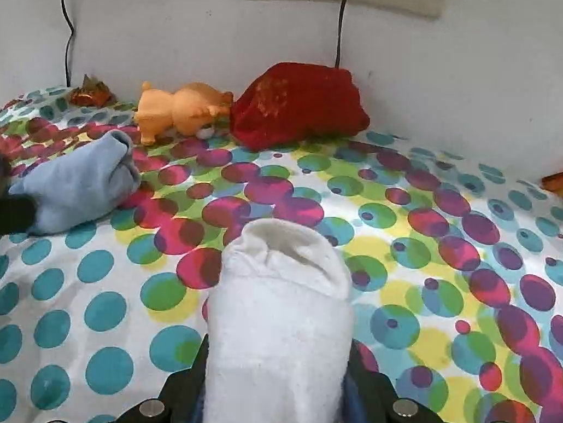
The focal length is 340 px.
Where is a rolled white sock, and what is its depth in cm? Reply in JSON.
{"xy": [280, 341], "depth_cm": 8.3}
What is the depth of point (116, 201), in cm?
19.6
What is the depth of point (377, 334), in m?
0.15
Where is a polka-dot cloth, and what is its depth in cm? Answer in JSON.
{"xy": [471, 325], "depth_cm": 14.8}
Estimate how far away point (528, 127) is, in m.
0.21
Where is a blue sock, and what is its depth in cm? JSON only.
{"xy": [83, 183], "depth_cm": 17.8}
